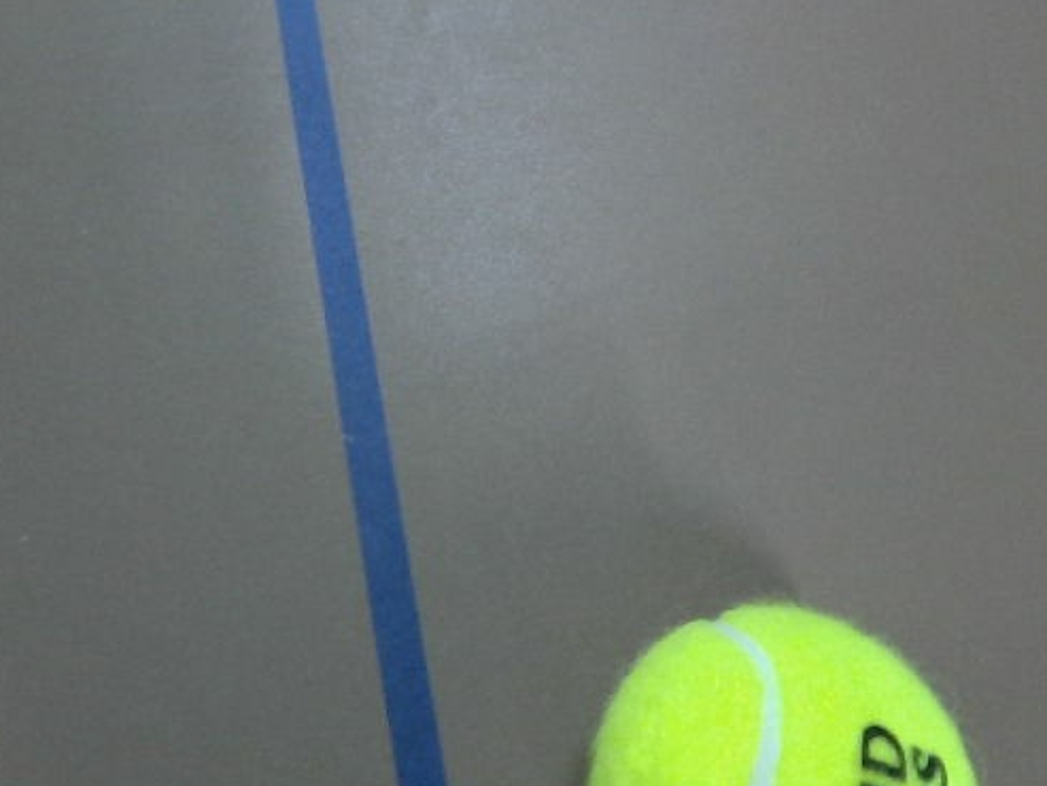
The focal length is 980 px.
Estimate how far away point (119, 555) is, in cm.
20.4
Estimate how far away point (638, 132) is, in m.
0.252
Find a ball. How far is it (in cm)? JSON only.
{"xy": [786, 725], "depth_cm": 15.3}
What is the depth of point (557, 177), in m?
0.245
